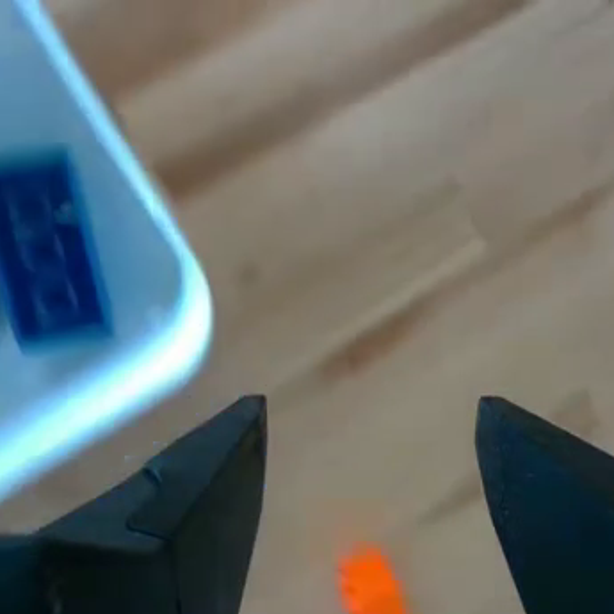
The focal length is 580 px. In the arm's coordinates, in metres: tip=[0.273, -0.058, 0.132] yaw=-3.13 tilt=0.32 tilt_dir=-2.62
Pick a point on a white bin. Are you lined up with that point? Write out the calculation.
White bin: at (137, 347)
Where the gripper would land: (257, 308)
Offset right in the picture ~ -0.050 m
Offset up in the picture ~ -0.013 m
Picture right, in the arm's axes = (cos(yaw), sin(yaw)) = (cos(-3.13), sin(-3.13)) = (-1.000, -0.012)
Picture up, in the arm's axes = (-sin(yaw), cos(yaw)) = (0.012, -1.000)
Move = offset right * picture right + offset up * picture up = -0.050 * (-1.000, -0.012) + (-0.013) * (0.012, -1.000) = (0.050, 0.014) m
New position = tip + move = (0.273, -0.058) + (0.050, 0.014) = (0.323, -0.044) m
Distance to move = sqrt(0.050**2 + 0.014**2) = 0.052 m
Lined up (within 0.02 m)? 0.052 >= 0.02, so no
